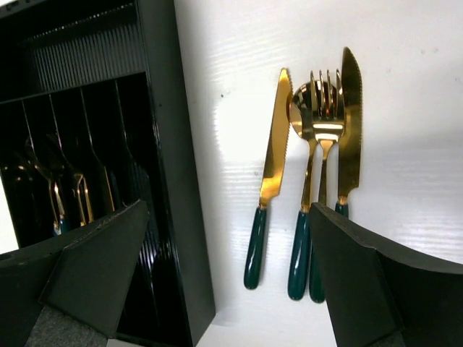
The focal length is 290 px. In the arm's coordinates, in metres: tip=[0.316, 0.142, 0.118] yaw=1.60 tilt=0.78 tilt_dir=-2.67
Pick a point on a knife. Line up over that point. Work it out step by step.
Knife: at (269, 173)
Where the gripper would land: (278, 174)
Offset right in the picture ~ -0.007 m
Offset up in the picture ~ 0.000 m
Picture right, in the arm's axes = (cos(yaw), sin(yaw)) = (cos(1.60), sin(1.60)) = (-0.029, 1.000)
Picture up, in the arm's axes = (-sin(yaw), cos(yaw)) = (-1.000, -0.029)
Move = offset right * picture right + offset up * picture up = -0.007 * (-0.029, 1.000) + 0.000 * (-1.000, -0.029) = (0.000, -0.007) m
Goal = tip + move = (0.316, 0.142) + (0.000, -0.007) = (0.316, 0.135) m
Length of the move = sqrt(0.000**2 + (-0.007)**2) = 0.007 m
Lined up before moving (within 0.02 m)? 0.007 < 0.02, so yes
